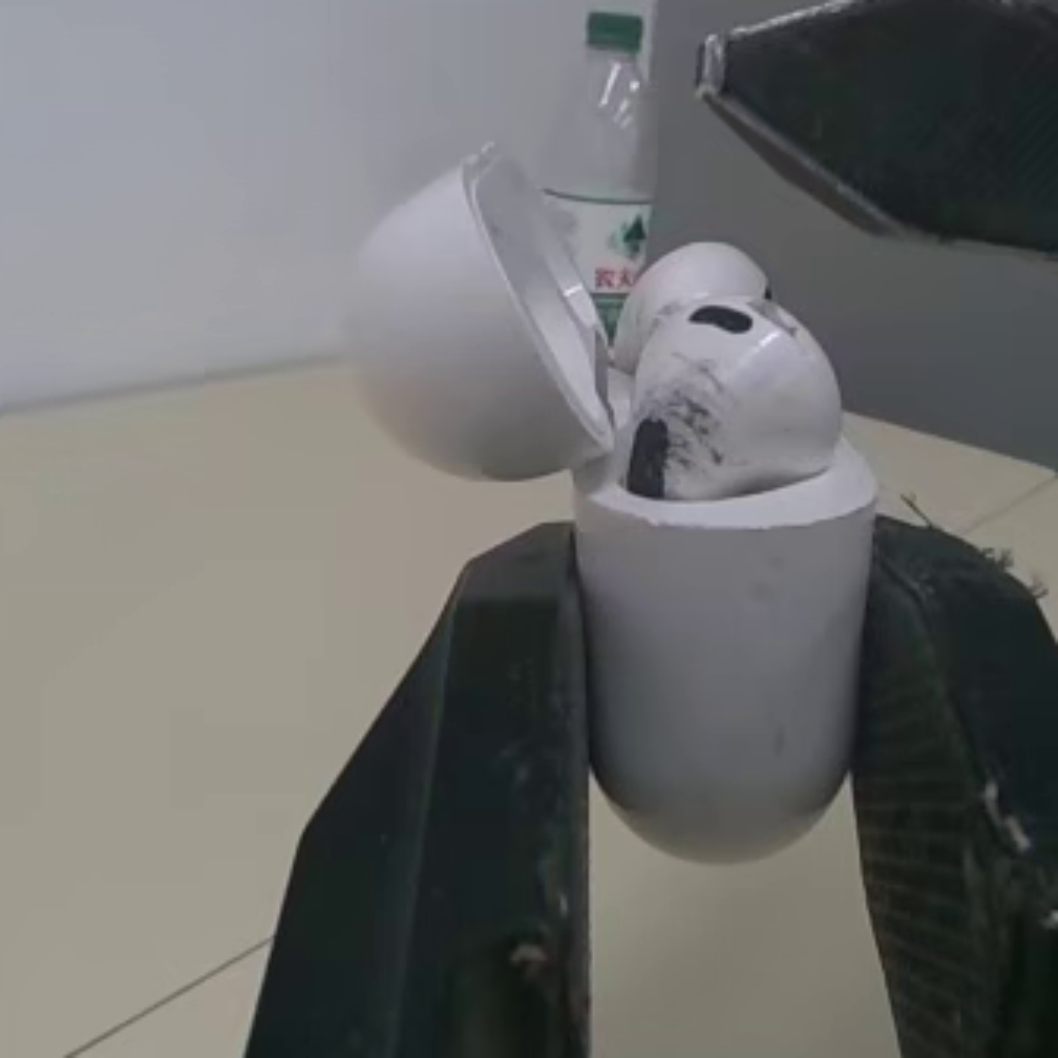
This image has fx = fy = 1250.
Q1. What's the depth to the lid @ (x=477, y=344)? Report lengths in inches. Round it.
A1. ~3 in

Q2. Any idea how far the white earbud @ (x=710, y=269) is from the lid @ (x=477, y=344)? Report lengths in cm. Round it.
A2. ~2 cm

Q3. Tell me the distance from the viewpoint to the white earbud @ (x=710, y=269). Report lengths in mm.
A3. ~87 mm

